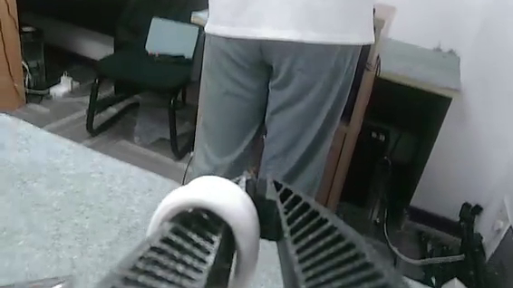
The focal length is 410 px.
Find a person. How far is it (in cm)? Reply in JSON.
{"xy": [280, 21], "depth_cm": 79.3}
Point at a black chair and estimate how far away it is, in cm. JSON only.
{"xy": [136, 69], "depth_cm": 175.7}
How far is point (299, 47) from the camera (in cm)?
82.7
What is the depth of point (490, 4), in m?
1.42
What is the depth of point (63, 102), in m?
2.09
